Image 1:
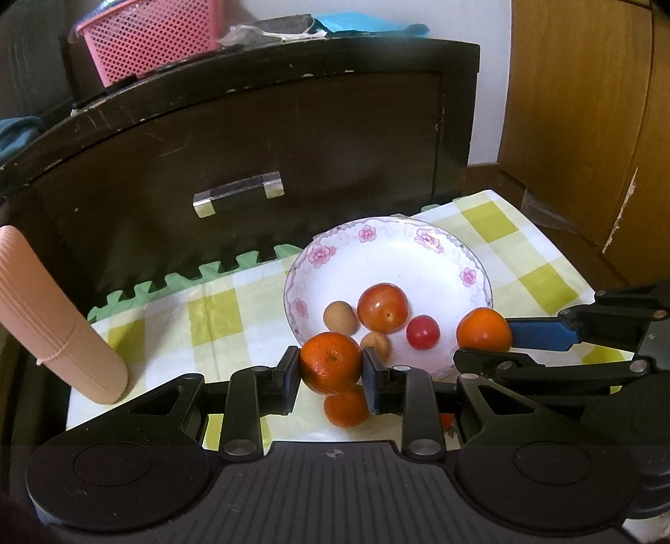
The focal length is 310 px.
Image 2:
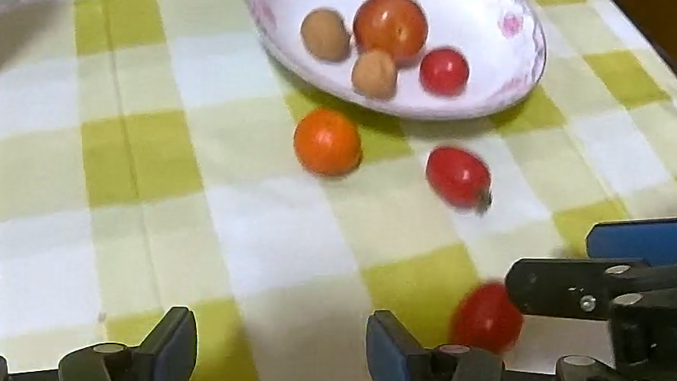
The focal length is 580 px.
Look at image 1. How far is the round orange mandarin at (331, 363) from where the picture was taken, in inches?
I'd estimate 5.5 inches.

